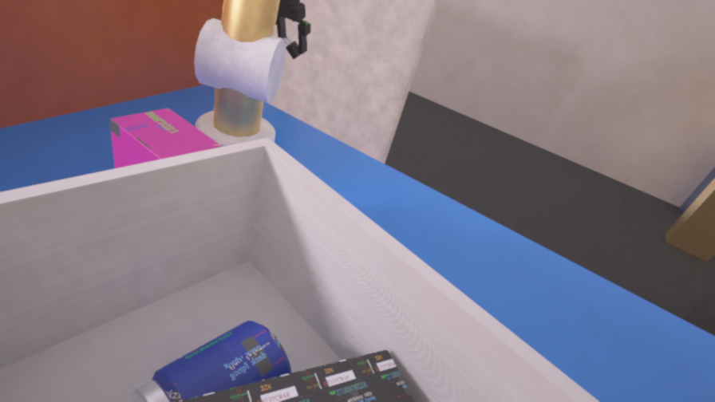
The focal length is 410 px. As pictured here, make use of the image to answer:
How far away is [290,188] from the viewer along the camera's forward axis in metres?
0.41

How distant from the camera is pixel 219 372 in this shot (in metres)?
0.32

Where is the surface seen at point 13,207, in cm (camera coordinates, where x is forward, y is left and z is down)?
(28.4, 23.8, 0.5)

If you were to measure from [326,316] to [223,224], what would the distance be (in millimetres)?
149

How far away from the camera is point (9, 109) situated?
60.8 cm

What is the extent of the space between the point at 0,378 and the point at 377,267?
0.33m

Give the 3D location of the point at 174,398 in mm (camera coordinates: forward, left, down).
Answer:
(295, 131, 142)

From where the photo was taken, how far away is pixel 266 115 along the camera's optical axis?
2.824ft

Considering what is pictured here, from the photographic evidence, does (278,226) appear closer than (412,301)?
No

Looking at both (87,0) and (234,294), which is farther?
(87,0)

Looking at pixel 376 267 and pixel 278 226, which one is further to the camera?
pixel 278 226

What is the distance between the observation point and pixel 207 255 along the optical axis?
0.46 m

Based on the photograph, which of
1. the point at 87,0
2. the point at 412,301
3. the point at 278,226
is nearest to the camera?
the point at 412,301

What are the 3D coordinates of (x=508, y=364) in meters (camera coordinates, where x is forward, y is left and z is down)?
(0.292, -0.108, 0.116)

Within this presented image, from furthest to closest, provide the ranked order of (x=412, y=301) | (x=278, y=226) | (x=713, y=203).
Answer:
(x=713, y=203) > (x=278, y=226) > (x=412, y=301)

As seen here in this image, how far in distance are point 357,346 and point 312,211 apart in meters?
0.14

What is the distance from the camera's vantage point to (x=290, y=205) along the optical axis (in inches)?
16.63

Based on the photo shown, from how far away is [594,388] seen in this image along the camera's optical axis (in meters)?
0.49

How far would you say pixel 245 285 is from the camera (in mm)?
485

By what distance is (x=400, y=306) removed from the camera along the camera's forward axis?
0.35m

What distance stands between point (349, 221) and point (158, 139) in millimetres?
204

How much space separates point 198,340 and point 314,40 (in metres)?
1.45

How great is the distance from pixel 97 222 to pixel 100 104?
0.49 m
